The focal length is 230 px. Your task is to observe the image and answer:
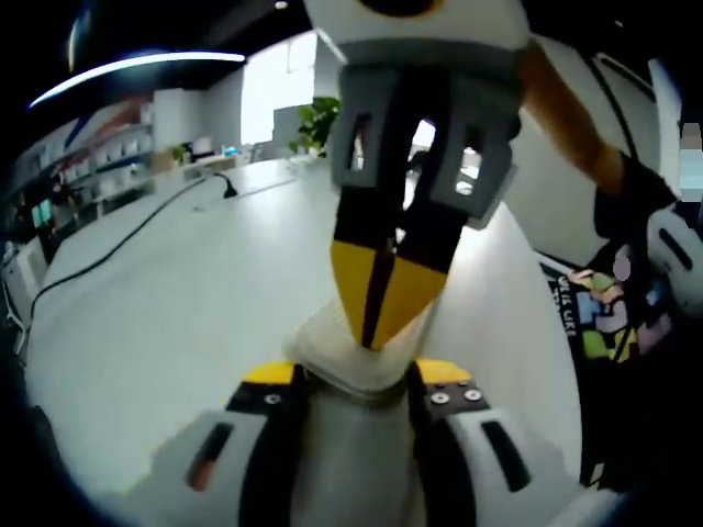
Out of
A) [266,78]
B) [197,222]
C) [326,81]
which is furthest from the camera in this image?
[266,78]

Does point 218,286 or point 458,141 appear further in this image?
point 218,286

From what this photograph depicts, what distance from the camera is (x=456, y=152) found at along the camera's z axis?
73 millimetres

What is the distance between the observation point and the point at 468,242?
0.934 feet

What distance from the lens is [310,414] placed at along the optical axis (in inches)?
3.71

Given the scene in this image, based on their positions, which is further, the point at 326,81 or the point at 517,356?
the point at 326,81

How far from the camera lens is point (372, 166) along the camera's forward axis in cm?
9.0

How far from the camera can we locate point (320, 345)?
0.106 meters

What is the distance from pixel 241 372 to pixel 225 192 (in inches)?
18.11

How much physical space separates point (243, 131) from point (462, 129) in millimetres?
4297

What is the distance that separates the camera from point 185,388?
0.090 m

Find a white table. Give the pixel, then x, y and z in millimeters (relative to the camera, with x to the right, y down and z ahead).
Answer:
(165,296), at (-180, 35, 156)

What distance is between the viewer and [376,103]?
0.272 ft

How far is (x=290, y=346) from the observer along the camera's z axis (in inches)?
4.27

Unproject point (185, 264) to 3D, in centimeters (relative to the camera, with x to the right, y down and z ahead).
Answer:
(-19.7, 0.6, 20.7)

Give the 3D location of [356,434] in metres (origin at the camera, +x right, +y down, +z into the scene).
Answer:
(-0.001, 0.083, 0.086)

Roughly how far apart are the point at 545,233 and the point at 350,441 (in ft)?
9.132

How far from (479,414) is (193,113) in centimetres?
542.8
